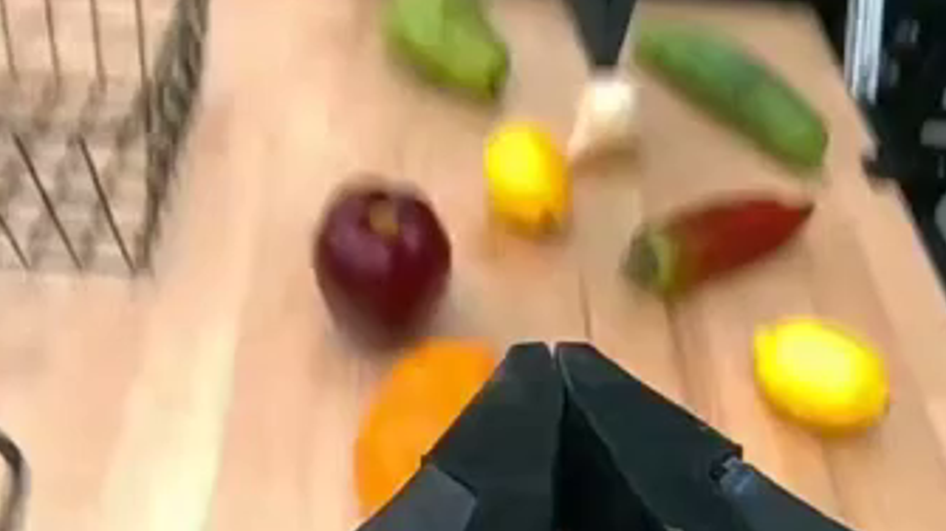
Does the pepper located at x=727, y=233 measure narrower than 6 centimetres? True or false?
True.

Is the apple more than 5 centimetres in width? True or false?
True.

Horizontally in the image, is the apple on the left or the right of the pepper?
left

